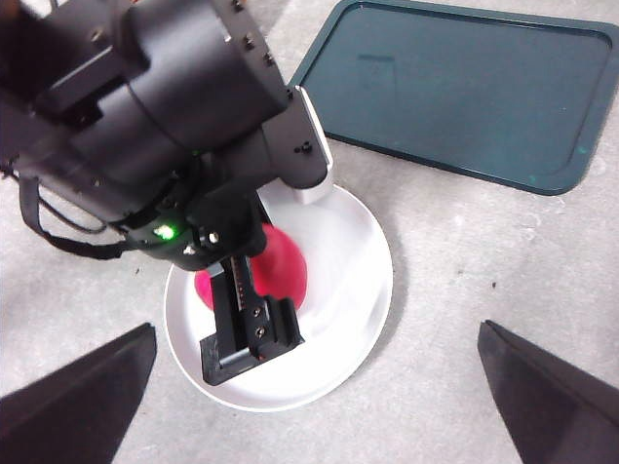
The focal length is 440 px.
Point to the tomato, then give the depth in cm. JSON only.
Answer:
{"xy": [282, 264], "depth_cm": 30.1}

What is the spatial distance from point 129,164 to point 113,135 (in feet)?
0.04

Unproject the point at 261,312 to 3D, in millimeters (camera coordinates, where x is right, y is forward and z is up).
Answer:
(-25, 230, -42)

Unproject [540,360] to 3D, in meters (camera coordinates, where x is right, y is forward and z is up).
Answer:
(0.050, 0.095, -0.028)

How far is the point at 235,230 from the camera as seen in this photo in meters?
0.23

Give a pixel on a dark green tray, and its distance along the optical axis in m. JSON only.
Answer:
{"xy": [456, 87], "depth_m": 0.379}

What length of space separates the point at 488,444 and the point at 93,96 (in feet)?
0.92

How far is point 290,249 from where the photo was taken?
0.31 meters

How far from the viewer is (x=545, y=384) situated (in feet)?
0.30

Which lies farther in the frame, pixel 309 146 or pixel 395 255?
pixel 395 255

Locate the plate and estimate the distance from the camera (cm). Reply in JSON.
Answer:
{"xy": [358, 290], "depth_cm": 32.7}

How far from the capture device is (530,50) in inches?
14.63

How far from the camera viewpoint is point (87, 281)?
415 mm

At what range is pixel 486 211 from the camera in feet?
1.08

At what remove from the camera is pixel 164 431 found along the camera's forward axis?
1.096 ft

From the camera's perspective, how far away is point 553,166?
0.32 metres

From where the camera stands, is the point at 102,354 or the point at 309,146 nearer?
the point at 102,354

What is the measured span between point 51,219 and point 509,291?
43.9 centimetres

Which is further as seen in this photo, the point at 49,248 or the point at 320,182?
the point at 49,248
